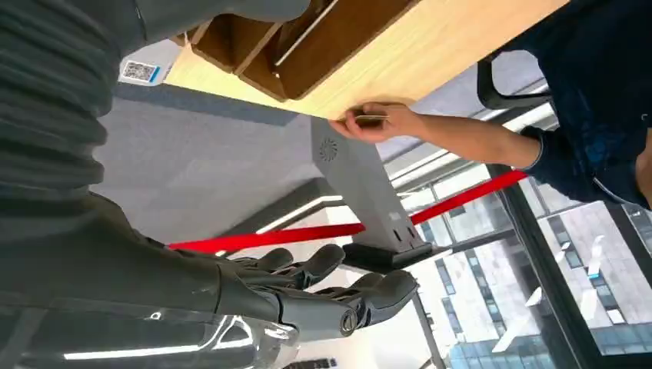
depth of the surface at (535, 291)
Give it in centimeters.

approx. 305.7 centimeters

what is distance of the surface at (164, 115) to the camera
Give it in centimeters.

approx. 166.7 centimeters

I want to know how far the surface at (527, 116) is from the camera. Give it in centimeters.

approx. 308.0 centimeters

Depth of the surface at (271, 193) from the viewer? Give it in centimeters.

approx. 332.7 centimeters

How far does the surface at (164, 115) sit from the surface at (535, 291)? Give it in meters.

approx. 3.361 meters

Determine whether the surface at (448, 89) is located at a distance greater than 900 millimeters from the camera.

yes

